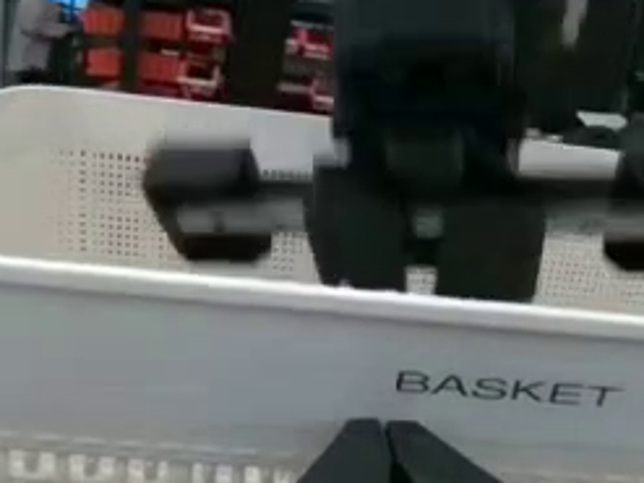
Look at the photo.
The point at (x=355, y=79) sits 24.2 cm from the camera.
The scene depth at the point at (x=533, y=236) is 25.8 cm.
The z-distance from the camera to the point at (x=603, y=103) is 373.0 cm.
